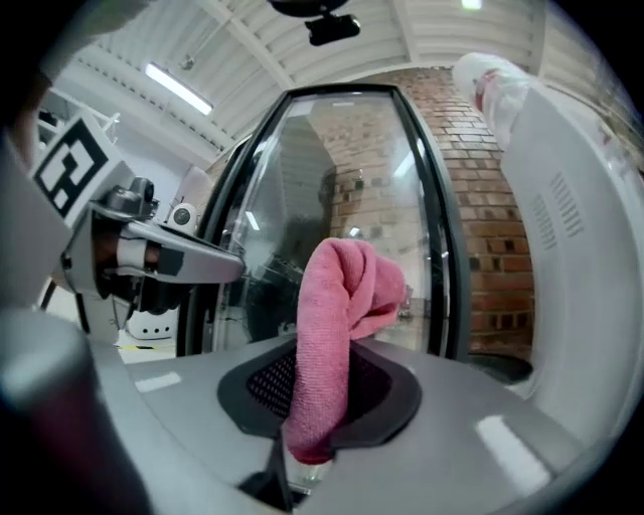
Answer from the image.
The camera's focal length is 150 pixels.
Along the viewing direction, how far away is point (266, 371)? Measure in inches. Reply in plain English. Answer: That's 2.4 inches.
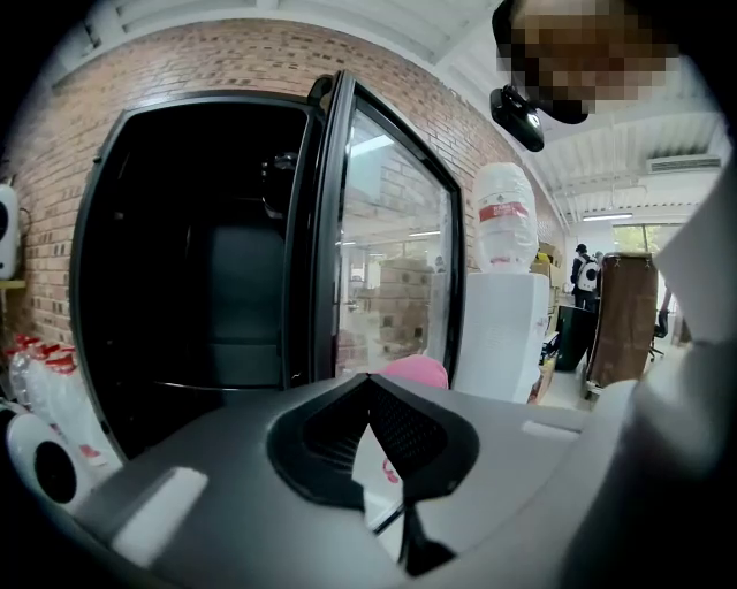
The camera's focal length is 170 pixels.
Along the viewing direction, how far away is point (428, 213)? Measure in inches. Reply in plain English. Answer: That's 12.5 inches.
